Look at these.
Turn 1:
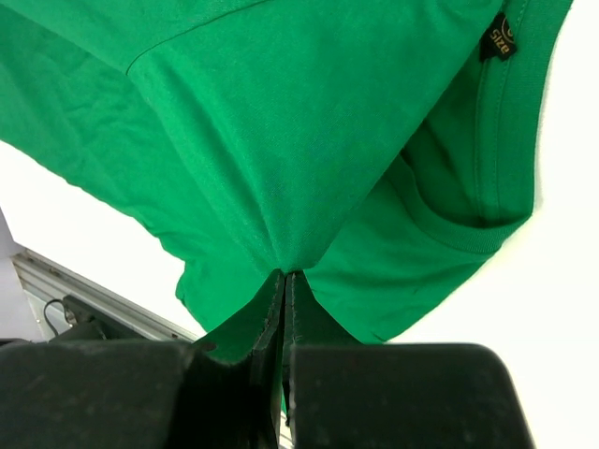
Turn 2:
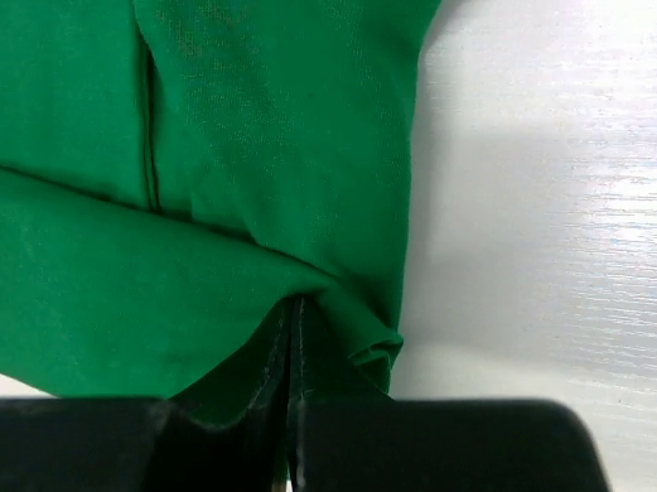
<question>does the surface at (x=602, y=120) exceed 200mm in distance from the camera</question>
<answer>nope</answer>
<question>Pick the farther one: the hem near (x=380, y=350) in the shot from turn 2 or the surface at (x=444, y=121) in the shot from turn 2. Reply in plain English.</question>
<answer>The hem near (x=380, y=350) in the shot from turn 2 is farther.</answer>
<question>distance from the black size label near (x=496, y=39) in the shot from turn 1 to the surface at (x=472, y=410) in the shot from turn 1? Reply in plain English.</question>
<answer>Straight line: 187mm.</answer>
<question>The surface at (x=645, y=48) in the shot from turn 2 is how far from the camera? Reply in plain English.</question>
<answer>Maybe 101mm.</answer>
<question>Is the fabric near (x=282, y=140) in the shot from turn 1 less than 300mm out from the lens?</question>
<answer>yep</answer>
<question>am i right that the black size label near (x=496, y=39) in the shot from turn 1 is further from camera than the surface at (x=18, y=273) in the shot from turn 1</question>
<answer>nope</answer>
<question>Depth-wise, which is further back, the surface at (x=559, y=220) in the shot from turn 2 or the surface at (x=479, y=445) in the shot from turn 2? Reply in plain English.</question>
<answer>Looks like the surface at (x=559, y=220) in the shot from turn 2.</answer>
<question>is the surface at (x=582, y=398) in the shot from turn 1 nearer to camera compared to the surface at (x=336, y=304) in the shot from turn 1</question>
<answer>yep</answer>
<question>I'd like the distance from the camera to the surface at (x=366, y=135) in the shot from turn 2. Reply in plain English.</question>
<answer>Roughly 120mm from the viewpoint.</answer>
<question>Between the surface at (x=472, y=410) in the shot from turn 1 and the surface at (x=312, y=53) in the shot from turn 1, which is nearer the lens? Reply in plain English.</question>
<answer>The surface at (x=472, y=410) in the shot from turn 1 is closer to the camera.</answer>
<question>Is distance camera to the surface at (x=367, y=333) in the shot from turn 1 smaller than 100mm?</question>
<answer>nope</answer>
